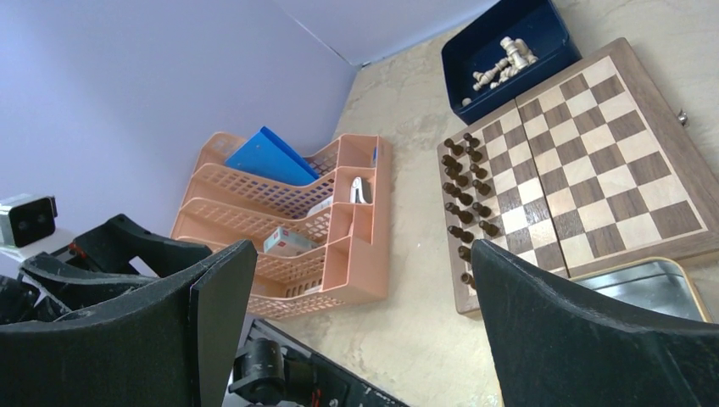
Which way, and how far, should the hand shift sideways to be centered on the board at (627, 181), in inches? Right 10.8 in.
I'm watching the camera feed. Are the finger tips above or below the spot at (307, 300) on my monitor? Above.
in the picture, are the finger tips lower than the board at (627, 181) Yes.
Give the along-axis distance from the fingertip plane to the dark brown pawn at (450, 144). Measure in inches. 13.6 in.
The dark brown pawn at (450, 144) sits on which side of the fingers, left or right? Right.
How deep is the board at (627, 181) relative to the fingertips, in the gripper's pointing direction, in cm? 17.9 cm.
